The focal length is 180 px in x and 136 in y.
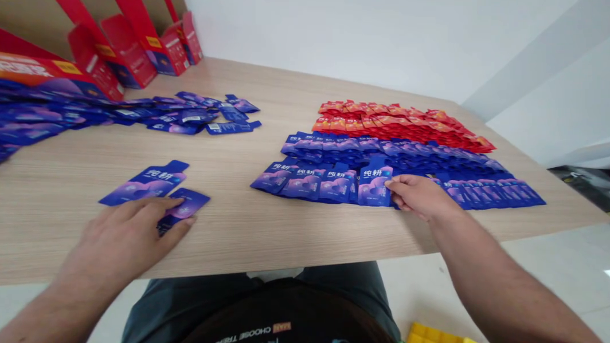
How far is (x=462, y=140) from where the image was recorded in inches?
21.90

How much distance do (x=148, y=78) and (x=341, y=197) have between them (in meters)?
0.76

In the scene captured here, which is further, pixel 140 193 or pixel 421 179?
pixel 140 193

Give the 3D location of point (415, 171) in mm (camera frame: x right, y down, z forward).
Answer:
(301, -1, 460)

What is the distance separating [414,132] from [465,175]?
225 millimetres

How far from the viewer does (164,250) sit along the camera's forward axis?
0.26m

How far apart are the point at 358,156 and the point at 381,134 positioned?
16.9 cm

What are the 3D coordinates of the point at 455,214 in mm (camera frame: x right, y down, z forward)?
(222, 84, 239)

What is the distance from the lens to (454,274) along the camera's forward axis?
239 millimetres

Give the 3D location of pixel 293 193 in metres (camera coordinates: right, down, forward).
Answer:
(-0.020, 0.057, 0.348)

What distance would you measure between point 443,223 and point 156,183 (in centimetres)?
49.0

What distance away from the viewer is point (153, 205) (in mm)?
275

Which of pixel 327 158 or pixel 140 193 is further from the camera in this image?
pixel 327 158

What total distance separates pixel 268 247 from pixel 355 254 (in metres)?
0.15

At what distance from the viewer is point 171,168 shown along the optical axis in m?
0.39

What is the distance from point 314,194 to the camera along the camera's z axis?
350mm

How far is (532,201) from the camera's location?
1.347 ft

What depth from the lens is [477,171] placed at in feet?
1.58

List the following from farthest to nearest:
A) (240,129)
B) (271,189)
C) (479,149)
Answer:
(479,149) → (240,129) → (271,189)

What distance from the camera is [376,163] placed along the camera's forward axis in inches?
14.61

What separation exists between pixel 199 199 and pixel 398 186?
1.175 feet

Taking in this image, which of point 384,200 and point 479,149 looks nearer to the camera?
point 384,200

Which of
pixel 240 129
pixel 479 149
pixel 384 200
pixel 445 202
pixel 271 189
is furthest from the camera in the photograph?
pixel 479 149
